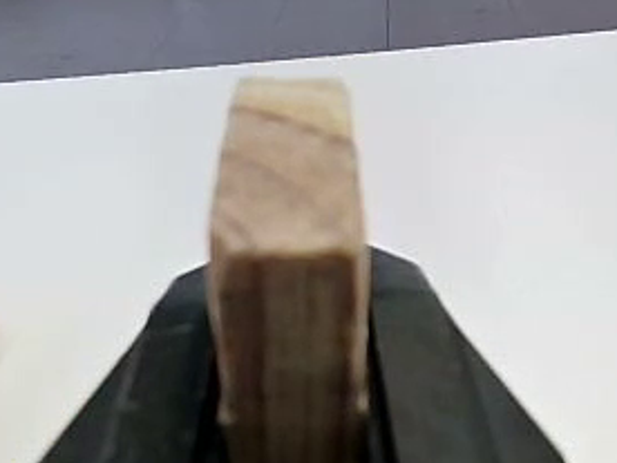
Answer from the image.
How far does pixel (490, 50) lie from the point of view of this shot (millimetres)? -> Approximately 438 mm.
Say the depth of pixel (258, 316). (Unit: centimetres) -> Approximately 6.1 cm.
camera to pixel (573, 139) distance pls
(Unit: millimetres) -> Approximately 345 mm.
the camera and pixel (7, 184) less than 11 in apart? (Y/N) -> N.
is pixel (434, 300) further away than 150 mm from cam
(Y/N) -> N.
